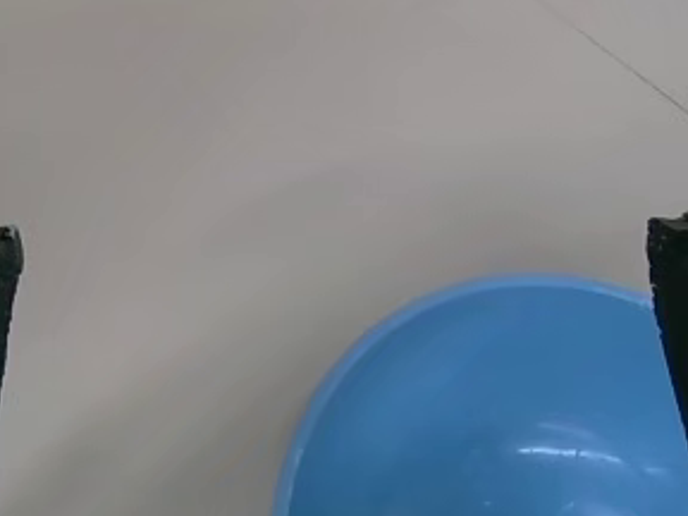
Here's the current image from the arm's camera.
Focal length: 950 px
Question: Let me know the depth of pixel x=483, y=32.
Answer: About 368 mm

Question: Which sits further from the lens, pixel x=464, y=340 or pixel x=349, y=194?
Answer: Pixel x=349, y=194

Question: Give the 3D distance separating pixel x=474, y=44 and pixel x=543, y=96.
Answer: About 33 mm

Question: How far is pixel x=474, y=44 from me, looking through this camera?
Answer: About 363 mm

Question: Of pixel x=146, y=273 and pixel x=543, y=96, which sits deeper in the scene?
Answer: Pixel x=543, y=96

